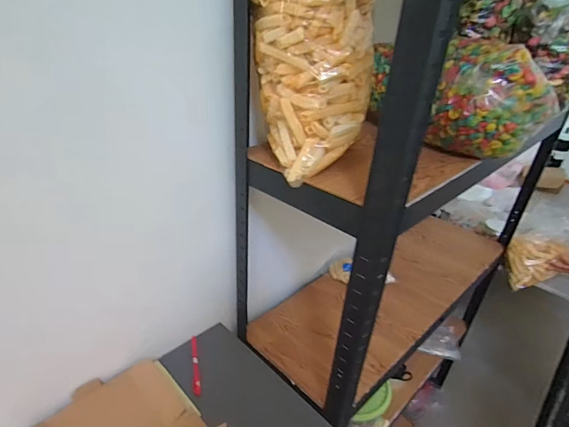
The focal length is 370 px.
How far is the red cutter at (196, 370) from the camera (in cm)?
76.4
